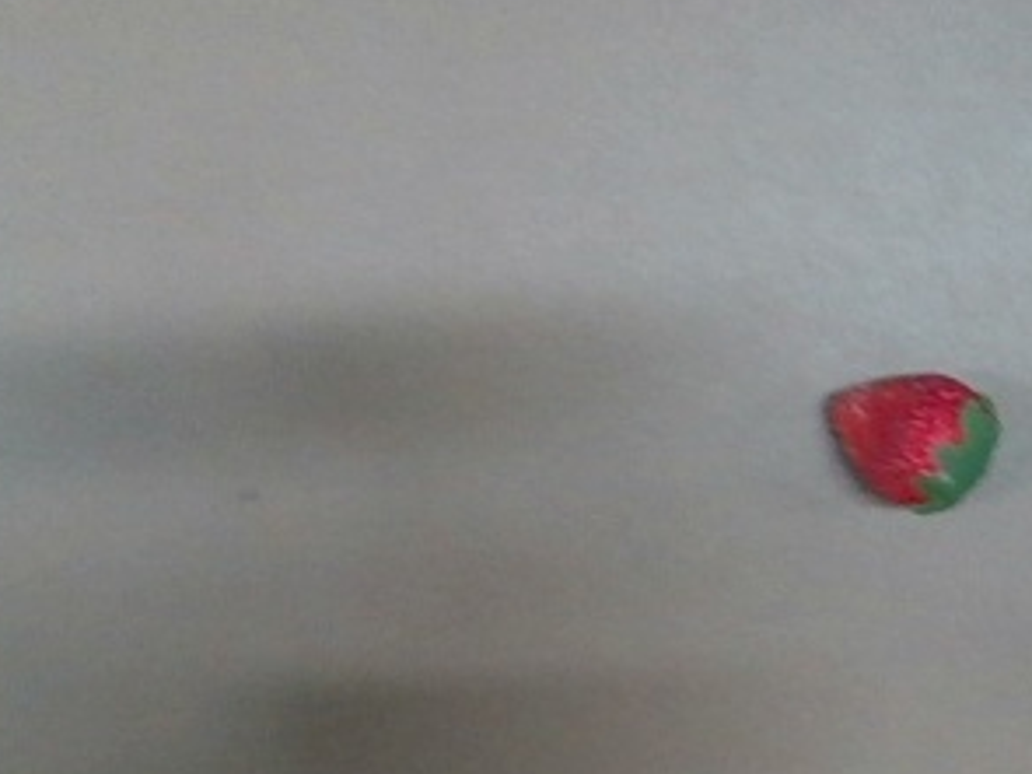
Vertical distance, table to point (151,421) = 0.000 m
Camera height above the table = 0.324 m
